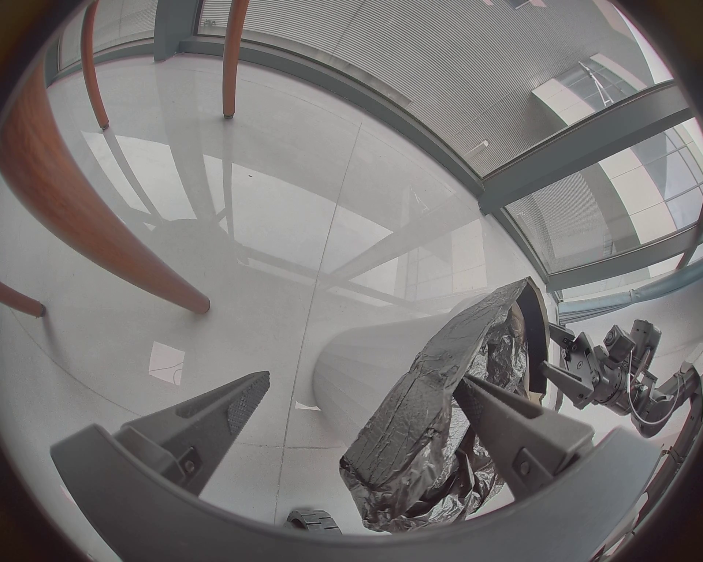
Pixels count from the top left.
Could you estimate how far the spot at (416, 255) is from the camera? 47.5 centimeters
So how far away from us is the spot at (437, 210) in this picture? 57.6 centimeters
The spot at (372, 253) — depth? 39.7 centimeters
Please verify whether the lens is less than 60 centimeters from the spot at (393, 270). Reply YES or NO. YES
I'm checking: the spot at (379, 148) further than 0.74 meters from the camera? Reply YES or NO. NO
